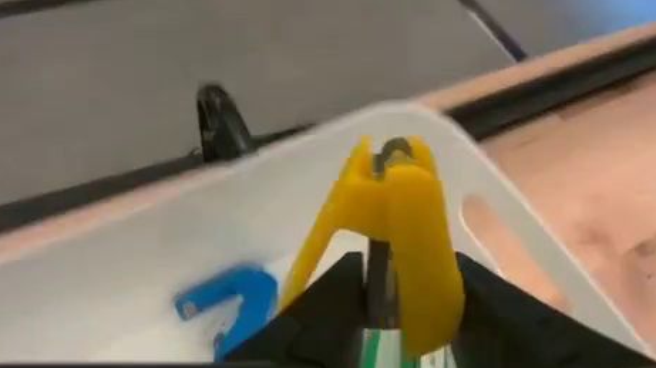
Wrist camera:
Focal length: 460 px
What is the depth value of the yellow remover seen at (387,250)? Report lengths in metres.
Around 0.086 m
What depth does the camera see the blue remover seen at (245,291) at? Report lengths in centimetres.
Around 19.3 cm
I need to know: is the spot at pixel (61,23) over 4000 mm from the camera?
No
